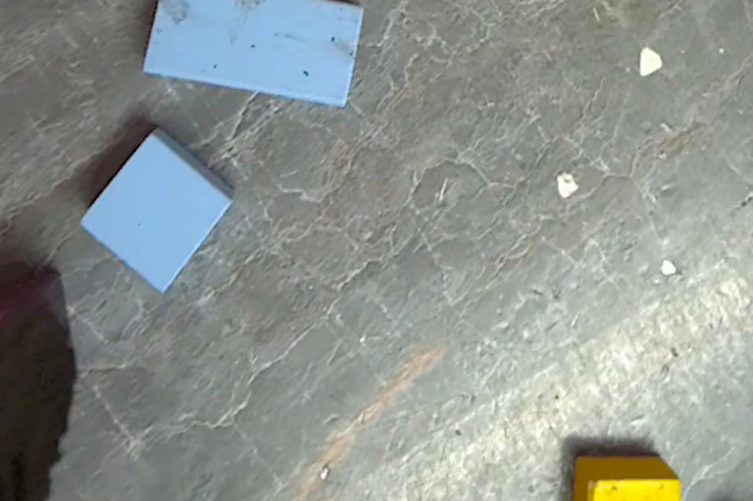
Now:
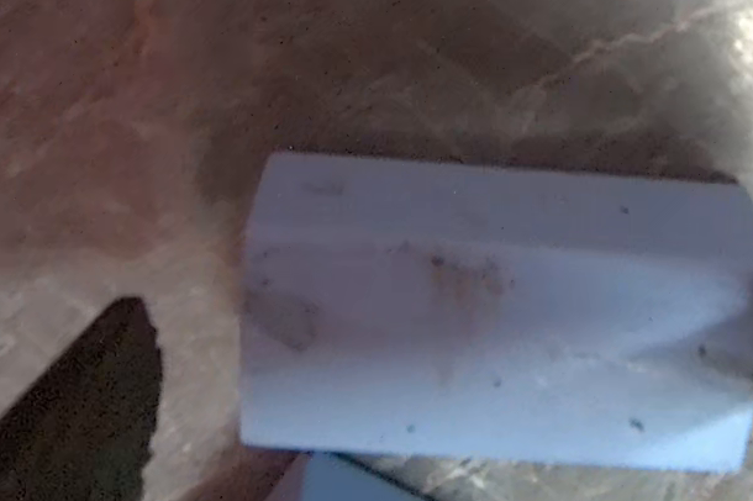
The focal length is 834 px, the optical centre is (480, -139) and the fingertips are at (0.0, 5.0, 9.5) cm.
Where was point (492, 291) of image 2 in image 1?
[256, 2]
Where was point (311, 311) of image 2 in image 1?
[186, 6]
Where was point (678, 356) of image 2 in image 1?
[325, 43]
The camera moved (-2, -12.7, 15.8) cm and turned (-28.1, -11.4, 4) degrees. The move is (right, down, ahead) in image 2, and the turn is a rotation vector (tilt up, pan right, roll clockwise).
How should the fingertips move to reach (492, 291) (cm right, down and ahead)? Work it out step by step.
Same point in image 1: (256, 2)
Lens distortion: small
Corrected for the turn = (256, 2) rotated by (28.1, 11.4, -4) degrees = (421, -407)
Parallax in y = -407 - 291 = -698 px
Pixels from centre = -407 - (-139) = -268 px
Depth = (focal length × move down - pixels from centre × move ahead) / parallax = (834 × (-12.7) - (-268) × 15.8) / (-698) = (-10591.8 - (-4234.4)) / (-698) = -6357.4 / (-698) = 9.1 cm
Right of the camera ≈ 0.1 cm
Down from the camera ≈ 4.4 cm
Offset = (right, down, depth) - fingertips = (0.1, 4.4, 9.1) - (0.0, 5.0, 9.5) = (0.1, -0.6, -0.4) cm
Is that point where the fingertips would close? yes
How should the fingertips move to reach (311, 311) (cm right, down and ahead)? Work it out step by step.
Same point in image 1: (186, 6)
Lens distortion: small
Corrected for the turn = (186, 6) rotated by (28.1, 11.4, -4) degrees = (355, -397)
Parallax in y = -397 - 311 = -708 px
Pixels from centre = -397 - (-139) = -258 px
Depth = (focal length × move down - pixels from centre × move ahead) / parallax = (834 × (-12.7) - (-258) × 15.8) / (-708) = (-10591.8 - (-4076.4)) / (-708) = -6515.4 / (-708) = 9.2 cm
Right of the camera ≈ -1.9 cm
Down from the camera ≈ 4.7 cm
Offset = (right, down, depth) - fingertips = (-1.9, 4.7, 9.2) - (0.0, 5.0, 9.5) = (-1.9, -0.3, -0.3) cm
Is that point where the fingertips would close? yes
